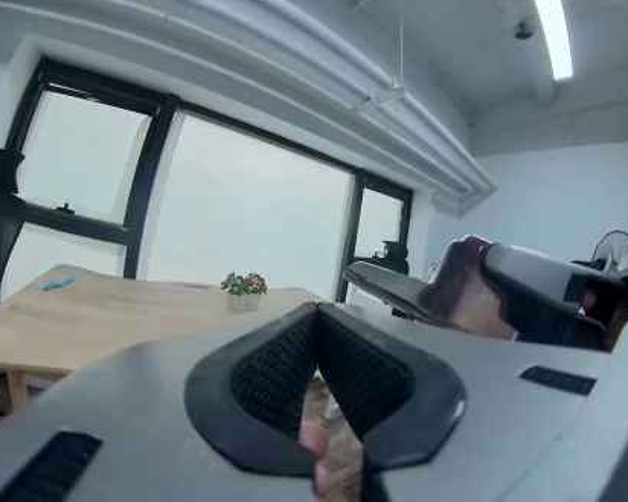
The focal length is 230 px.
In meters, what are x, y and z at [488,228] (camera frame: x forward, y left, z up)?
(2.639, -2.297, 0.196)

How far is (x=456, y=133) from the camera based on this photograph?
2440mm

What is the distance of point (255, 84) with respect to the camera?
1099 millimetres

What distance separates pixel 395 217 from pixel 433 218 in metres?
0.451

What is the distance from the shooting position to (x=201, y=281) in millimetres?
1509

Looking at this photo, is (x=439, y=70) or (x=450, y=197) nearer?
(x=439, y=70)

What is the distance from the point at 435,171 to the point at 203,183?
92.97 inches

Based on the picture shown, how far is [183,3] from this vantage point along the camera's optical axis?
1.742 ft

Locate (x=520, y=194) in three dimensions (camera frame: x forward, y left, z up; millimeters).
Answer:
(2271, -2596, 557)

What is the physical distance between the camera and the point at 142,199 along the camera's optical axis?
110.5cm

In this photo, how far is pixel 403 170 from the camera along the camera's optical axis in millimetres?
2026

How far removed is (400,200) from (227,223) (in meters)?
1.921

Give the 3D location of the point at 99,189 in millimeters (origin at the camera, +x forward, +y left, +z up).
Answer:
(1013, 1249, 282)

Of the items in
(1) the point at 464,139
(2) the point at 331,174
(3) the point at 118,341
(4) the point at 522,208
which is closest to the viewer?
(3) the point at 118,341

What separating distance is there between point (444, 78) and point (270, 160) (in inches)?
97.46

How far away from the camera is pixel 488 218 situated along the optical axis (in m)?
2.631

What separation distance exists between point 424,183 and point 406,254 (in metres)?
0.866

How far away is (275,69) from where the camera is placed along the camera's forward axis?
104.8 centimetres

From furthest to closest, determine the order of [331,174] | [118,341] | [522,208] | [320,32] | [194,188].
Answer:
[522,208] > [331,174] > [194,188] > [320,32] > [118,341]

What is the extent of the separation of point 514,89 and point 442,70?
1036 mm

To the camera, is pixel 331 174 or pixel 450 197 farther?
pixel 450 197

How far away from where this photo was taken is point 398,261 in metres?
1.950
